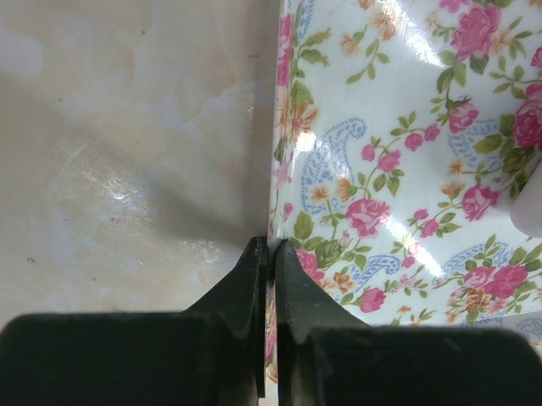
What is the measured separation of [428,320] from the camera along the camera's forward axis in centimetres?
19.7

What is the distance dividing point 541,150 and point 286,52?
0.124 metres

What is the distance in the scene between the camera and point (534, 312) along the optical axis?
0.217 m

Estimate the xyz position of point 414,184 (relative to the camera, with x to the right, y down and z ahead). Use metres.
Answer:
(0.060, -0.008, 0.152)

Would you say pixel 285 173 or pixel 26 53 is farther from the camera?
pixel 285 173

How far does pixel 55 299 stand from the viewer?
14.1cm

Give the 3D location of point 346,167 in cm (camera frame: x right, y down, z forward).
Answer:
(2.9, -1.4, 14.1)

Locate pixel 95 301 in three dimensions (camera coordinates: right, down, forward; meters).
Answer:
(-0.070, 0.039, 0.145)

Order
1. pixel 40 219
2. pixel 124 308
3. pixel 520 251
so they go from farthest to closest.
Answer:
pixel 520 251
pixel 124 308
pixel 40 219

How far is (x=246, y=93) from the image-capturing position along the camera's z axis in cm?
12.0

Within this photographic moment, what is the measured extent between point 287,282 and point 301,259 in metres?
0.061

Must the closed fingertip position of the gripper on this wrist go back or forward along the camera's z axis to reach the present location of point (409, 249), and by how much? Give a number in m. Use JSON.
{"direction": "forward", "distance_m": 0.020}

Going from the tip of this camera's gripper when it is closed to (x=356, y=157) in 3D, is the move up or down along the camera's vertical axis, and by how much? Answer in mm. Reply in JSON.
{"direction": "up", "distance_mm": 37}

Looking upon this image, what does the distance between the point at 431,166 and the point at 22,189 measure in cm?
15.0

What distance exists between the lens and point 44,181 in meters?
0.119

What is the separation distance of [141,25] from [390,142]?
95 millimetres

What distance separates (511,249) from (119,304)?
18.8 cm

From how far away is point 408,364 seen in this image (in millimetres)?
31

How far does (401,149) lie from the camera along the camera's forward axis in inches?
5.61

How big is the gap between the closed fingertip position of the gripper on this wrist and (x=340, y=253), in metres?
0.033

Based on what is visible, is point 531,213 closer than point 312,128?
No

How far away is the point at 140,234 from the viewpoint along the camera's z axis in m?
0.136

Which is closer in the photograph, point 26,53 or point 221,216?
point 26,53

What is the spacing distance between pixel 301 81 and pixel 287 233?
60 mm

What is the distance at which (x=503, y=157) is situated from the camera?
0.508ft

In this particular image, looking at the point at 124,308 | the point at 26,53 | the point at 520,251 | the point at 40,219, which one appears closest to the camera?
the point at 26,53

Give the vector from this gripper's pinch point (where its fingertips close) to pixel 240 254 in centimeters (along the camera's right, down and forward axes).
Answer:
(-1.2, 0.2, 0.1)
